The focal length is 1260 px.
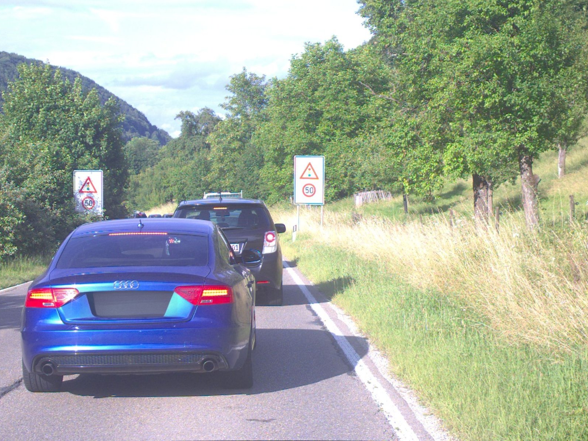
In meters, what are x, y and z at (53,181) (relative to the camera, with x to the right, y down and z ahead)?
(-9.84, -1.58, 51.41)

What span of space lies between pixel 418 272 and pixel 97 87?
44.0m

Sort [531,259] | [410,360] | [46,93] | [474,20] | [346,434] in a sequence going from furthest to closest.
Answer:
[46,93] → [474,20] → [531,259] → [410,360] → [346,434]

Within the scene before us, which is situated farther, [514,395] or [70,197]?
[70,197]

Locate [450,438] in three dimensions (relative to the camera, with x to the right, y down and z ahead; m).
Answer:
(1.02, 1.41, 8.21)

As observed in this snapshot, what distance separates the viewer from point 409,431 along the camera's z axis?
8.45m

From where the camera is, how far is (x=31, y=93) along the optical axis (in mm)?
60253

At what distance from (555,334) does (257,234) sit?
26.4 ft

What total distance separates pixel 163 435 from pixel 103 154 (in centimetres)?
5275

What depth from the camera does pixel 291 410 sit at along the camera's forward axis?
9.30 meters

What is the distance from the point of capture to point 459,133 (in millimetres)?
30285

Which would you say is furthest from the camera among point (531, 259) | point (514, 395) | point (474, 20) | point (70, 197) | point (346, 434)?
point (70, 197)

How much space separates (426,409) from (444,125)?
2071cm

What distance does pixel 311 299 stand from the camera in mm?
20043

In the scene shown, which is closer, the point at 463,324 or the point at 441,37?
the point at 463,324

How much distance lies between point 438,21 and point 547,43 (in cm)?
275

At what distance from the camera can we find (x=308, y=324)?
15809 mm

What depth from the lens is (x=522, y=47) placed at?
946 inches

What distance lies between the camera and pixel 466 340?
40.7 feet

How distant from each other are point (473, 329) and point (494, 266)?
160 centimetres

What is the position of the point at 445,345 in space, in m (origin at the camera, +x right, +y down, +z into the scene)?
(1.51, 1.23, 12.57)

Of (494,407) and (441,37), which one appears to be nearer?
(494,407)

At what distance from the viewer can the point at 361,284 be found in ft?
69.1
